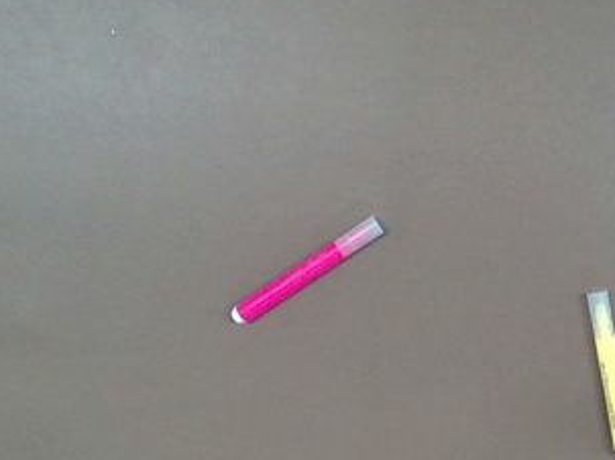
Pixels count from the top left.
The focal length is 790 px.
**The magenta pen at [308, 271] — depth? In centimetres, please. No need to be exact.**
About 60 centimeters

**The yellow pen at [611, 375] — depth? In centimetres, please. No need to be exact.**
About 58 centimeters

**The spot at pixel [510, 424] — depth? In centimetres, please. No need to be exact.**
About 60 centimeters

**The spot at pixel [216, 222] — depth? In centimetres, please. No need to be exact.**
About 62 centimeters

